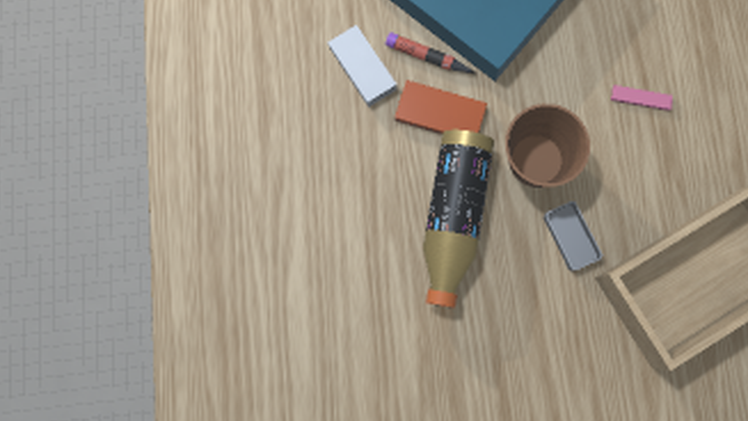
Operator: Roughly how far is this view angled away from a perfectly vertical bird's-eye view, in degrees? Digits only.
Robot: 9
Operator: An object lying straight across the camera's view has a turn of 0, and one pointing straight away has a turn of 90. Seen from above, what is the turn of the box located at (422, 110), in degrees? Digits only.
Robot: 17
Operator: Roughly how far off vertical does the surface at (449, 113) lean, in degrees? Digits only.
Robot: 90
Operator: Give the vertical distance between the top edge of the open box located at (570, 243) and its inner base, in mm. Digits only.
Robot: 16
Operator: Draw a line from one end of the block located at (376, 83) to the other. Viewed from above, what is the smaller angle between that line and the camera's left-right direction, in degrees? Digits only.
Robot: 57
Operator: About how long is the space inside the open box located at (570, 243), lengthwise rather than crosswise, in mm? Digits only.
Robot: 62
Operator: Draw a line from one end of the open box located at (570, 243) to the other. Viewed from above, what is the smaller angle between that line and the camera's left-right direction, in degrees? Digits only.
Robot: 66
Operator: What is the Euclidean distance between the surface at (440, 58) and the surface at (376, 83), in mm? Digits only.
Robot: 75
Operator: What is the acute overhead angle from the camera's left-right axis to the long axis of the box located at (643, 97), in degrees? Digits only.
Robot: 11
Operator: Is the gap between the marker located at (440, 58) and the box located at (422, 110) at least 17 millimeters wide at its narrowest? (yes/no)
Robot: Yes
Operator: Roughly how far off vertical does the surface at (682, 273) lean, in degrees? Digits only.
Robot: 90
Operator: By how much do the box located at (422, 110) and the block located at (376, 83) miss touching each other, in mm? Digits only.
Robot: 8
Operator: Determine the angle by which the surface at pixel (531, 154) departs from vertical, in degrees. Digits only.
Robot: 89
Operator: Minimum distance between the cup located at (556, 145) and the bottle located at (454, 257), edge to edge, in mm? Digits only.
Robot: 15
